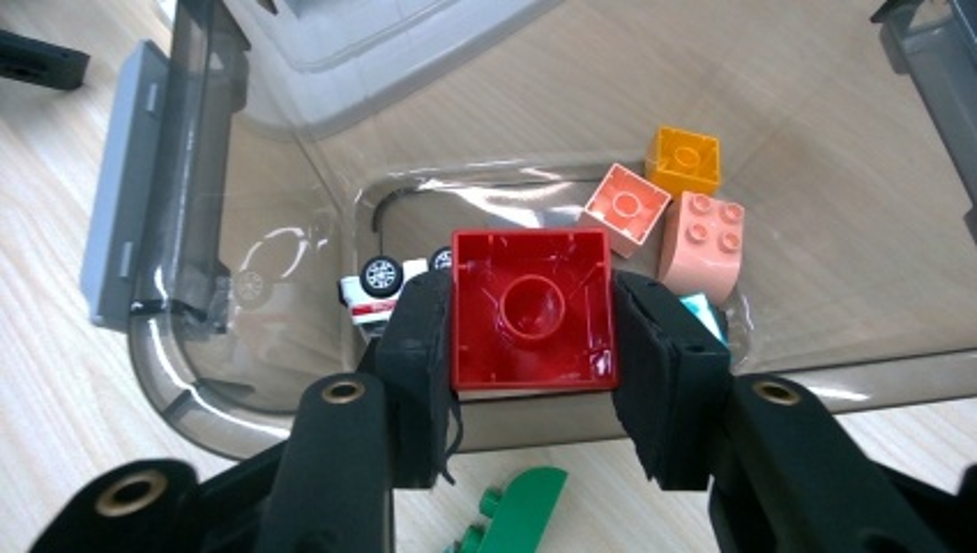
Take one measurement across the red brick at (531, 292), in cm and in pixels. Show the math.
True size ≈ 3.1 cm
Edge pixels: (530, 231), (535, 392)
Size in the image = √((535 − 530)² + (392 − 231)²) = 161 px
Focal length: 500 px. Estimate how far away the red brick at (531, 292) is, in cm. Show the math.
Depth = focal length × true size ÷ size in the image = 500 × 3.1 ÷ 161 = 9.6 cm
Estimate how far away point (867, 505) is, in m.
0.05
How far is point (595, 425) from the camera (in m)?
0.09
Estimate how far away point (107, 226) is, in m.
0.13
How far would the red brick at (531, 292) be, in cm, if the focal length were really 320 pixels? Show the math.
Depth = focal length × true size ÷ size in the image = 320 × 3.1 ÷ 161 = 6.2 cm
